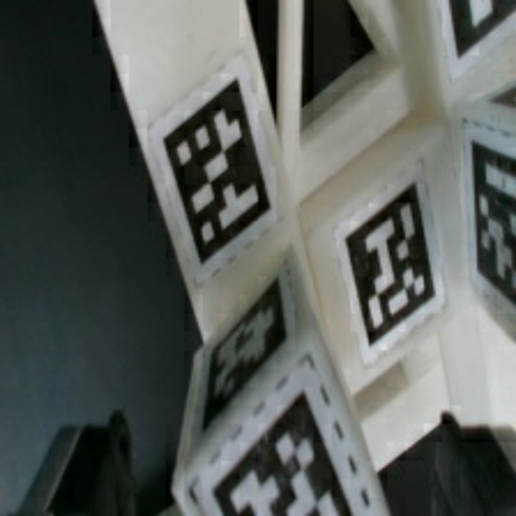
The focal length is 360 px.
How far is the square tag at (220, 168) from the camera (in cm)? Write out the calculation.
Actual size ≈ 2.6 cm
Edges: (166, 183), (269, 156)
Size in the image = sqrt((269 - 166)^2 + (183 - 156)^2) = 106 px
Depth = focal length * actual size / size in the image = 360 * 2.6 / 106 = 8.8 cm
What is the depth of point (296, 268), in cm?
8.6
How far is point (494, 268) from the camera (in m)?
0.090
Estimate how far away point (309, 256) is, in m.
0.098
